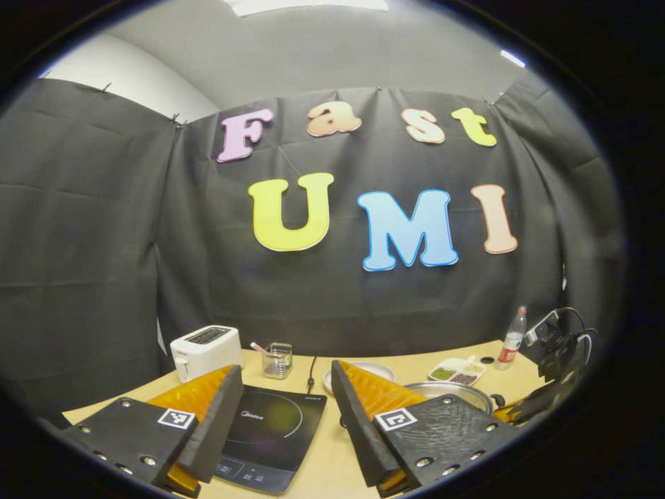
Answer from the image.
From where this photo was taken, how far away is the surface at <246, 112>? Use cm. 95.8cm, roughly.
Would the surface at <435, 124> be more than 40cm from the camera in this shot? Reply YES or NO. YES.
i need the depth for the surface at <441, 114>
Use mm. 864mm from the camera.
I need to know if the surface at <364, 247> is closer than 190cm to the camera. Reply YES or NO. YES.
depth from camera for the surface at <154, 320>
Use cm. The surface at <154, 320> sits about 73.3cm away.
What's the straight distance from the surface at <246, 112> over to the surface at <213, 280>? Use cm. Close to 102.7cm.
